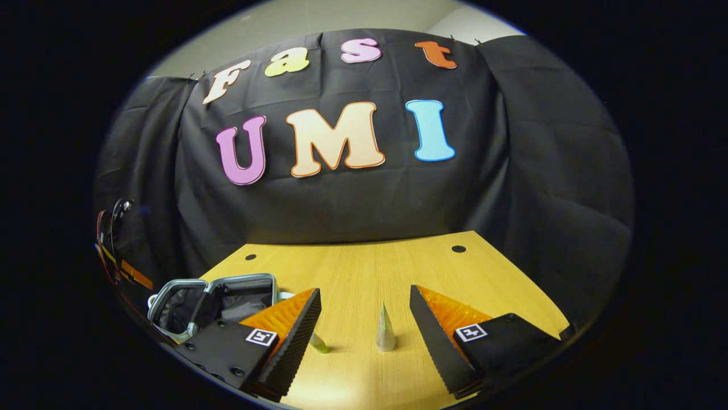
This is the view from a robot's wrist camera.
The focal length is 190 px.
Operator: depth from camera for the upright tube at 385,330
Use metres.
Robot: 0.211 m
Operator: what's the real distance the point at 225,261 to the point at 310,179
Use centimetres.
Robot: 57.1 cm
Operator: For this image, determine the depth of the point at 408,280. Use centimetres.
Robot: 48.9 cm
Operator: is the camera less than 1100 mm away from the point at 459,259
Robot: Yep
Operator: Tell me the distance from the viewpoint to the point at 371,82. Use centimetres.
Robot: 57.6 cm
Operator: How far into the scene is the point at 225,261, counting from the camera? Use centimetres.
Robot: 60.7 cm
